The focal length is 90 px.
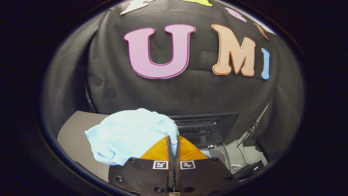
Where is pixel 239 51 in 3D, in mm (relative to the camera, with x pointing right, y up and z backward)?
(306, 274, -276)

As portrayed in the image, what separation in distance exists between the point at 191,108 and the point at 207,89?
0.142m

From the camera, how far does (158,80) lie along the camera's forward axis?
1.300 ft

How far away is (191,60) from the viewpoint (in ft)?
1.078

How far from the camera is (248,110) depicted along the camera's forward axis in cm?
51.9

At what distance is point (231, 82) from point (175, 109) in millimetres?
352

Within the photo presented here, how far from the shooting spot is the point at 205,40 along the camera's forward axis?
264mm

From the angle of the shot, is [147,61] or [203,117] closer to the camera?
[203,117]

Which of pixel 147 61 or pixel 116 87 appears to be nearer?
pixel 147 61

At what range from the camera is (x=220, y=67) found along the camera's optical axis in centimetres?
32.9

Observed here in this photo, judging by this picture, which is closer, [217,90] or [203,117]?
[203,117]

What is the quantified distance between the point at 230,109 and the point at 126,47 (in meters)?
0.711

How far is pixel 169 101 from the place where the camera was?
0.466 m

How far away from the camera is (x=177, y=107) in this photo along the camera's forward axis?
0.483 meters

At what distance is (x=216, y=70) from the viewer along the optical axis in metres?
0.336

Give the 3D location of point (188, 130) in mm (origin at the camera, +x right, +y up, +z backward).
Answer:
(43, -112, -287)

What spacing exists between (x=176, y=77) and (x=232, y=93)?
33.2 cm
